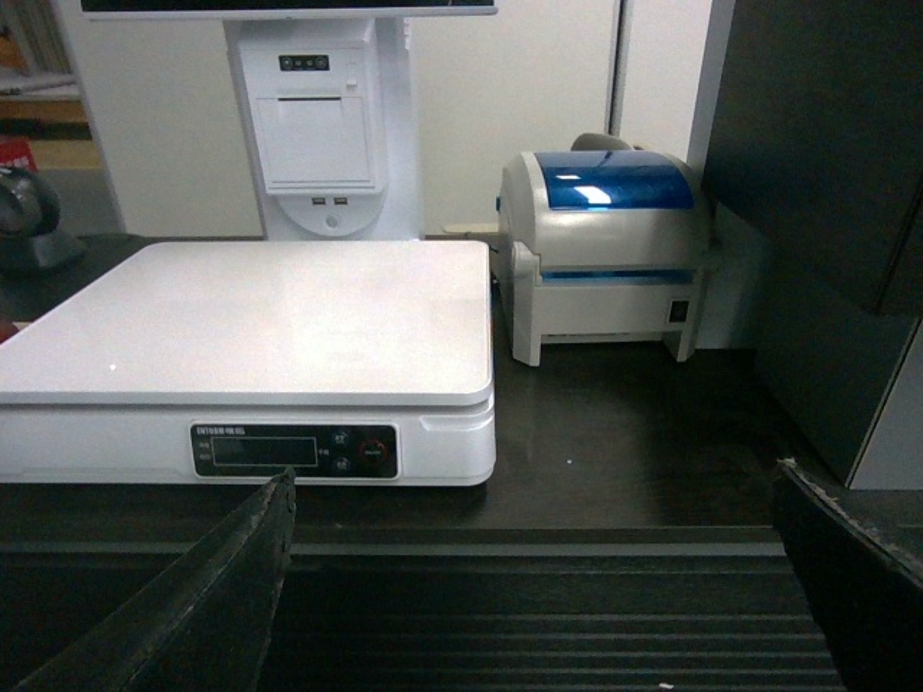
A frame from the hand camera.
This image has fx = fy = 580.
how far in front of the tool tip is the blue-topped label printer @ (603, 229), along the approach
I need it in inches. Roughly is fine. About 16 in
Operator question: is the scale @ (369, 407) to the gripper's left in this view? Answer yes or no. Yes
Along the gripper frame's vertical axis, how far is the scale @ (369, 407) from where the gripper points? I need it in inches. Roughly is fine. Down by 6 in
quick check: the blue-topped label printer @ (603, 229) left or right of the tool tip Right
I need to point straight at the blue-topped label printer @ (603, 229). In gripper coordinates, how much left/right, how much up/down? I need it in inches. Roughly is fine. Right by 4 in, down by 3 in
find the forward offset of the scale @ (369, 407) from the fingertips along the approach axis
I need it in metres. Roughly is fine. About 0.23 m
